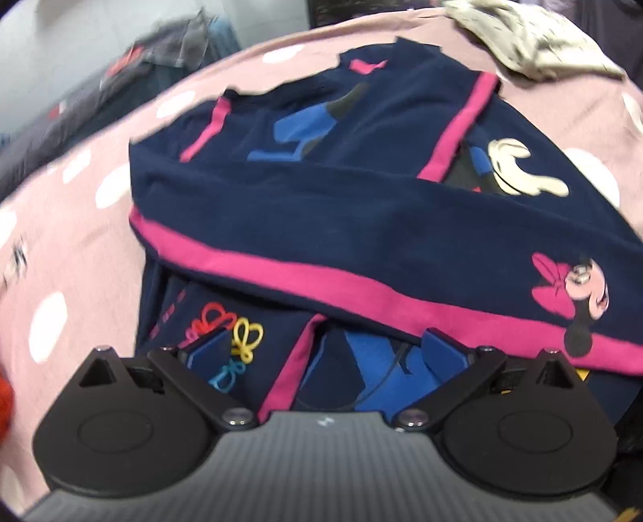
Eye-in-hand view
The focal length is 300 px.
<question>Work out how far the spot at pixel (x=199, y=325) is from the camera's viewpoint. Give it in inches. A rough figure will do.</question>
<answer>6 in.</answer>
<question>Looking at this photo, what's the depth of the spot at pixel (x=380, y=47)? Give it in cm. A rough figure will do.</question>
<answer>30 cm.</answer>
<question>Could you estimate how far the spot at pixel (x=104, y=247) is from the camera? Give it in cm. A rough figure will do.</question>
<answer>22 cm.</answer>
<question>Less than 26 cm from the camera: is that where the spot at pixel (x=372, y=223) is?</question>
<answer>Yep.</answer>
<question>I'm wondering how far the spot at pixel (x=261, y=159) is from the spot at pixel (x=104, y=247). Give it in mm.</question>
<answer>171 mm.</answer>
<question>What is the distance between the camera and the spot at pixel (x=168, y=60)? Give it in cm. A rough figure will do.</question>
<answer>61 cm.</answer>
